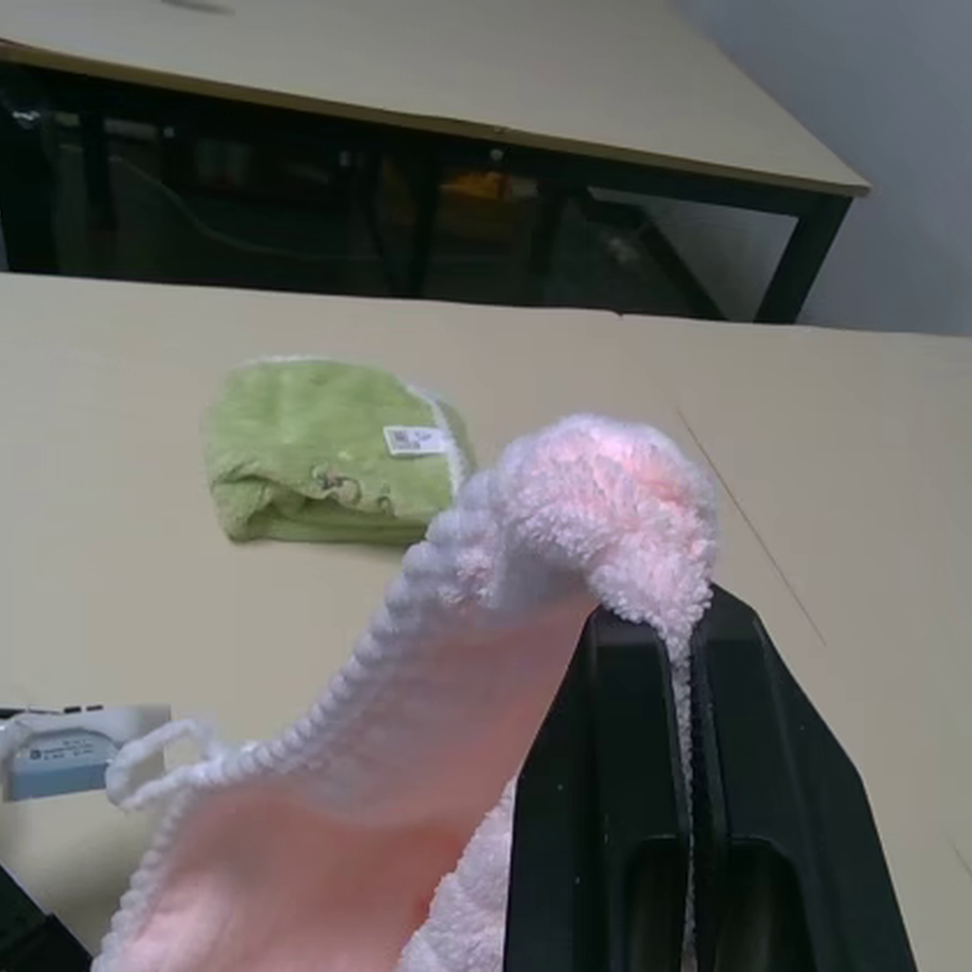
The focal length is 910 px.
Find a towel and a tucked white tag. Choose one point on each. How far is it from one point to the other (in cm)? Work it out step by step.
Towel: pixel (324, 451), depth: about 50.5 cm
Tucked white tag: pixel (407, 439), depth: about 53.5 cm
Difference in the image plane: about 4.1 cm
Depth difference = 53.5 - 50.5 = 3.0 cm
Distance = sqrt(difference in the image plane^2 + depth difference^2) = sqrt(4.1^2 + 3.0^2) = 5.1 cm
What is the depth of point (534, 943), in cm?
7.7
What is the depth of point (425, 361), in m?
0.67
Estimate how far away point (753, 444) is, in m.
0.73
